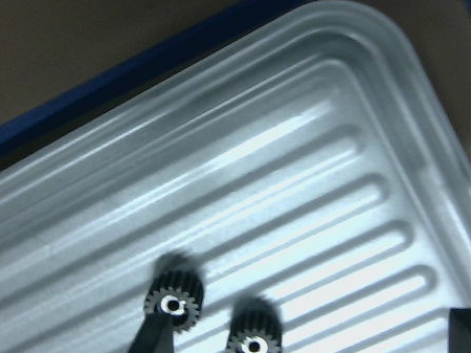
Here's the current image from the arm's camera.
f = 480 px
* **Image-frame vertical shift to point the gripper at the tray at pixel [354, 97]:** up
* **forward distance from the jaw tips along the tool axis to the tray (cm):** 2
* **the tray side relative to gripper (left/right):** right
